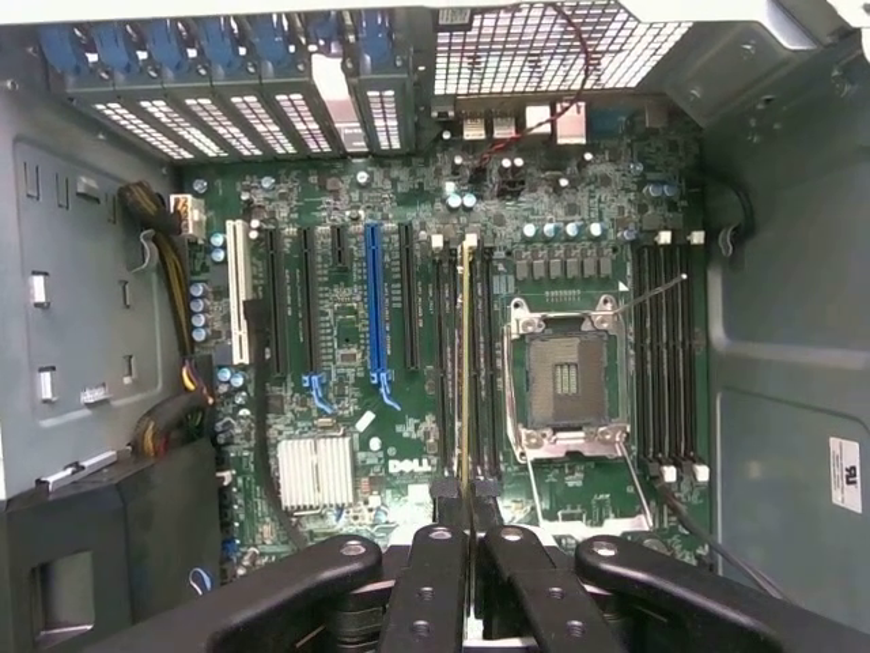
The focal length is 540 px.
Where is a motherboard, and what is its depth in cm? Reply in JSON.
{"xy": [487, 316], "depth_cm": 33.2}
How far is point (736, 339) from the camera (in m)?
0.315
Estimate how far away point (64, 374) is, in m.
0.223
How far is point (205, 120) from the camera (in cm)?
25.8
